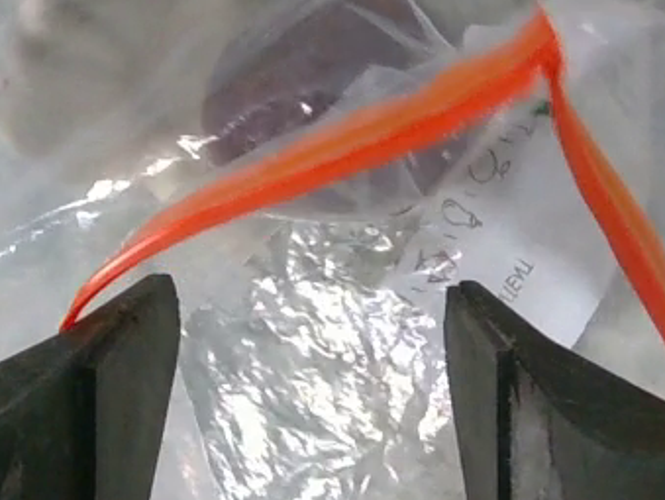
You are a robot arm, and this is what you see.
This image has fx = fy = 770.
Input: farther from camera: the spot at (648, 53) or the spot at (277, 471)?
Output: The spot at (277, 471)
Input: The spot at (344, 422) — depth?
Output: 0.235 m
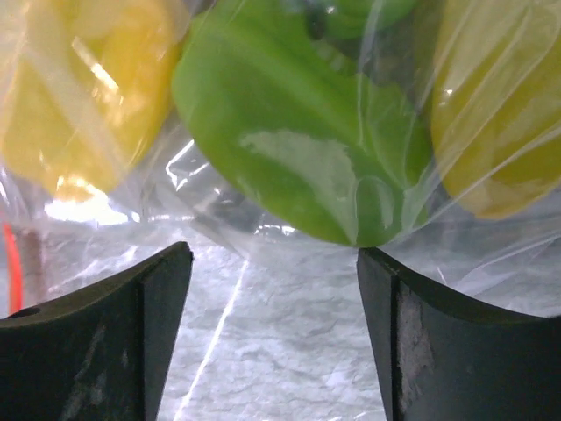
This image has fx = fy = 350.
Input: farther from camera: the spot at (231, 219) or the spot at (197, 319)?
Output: The spot at (197, 319)
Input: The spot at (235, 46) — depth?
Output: 0.124 m
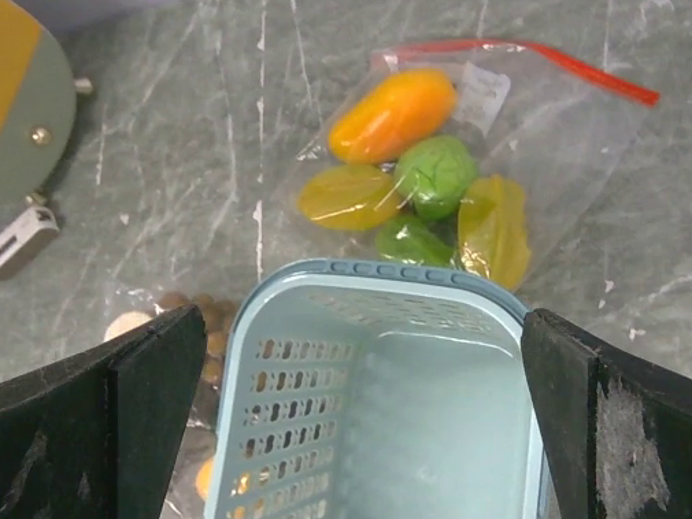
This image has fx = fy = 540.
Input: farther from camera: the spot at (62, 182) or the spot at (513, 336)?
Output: The spot at (62, 182)
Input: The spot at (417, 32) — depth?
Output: 0.527 m
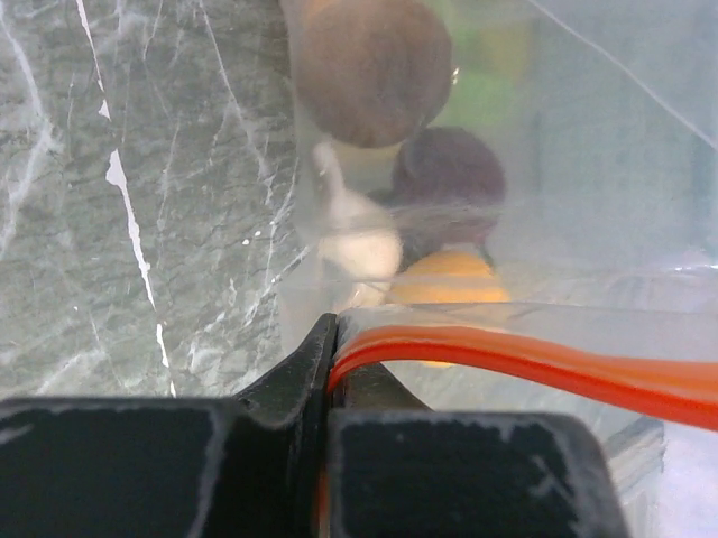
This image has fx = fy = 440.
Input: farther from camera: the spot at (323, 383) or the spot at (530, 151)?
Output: The spot at (530, 151)
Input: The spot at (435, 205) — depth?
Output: 0.392 m
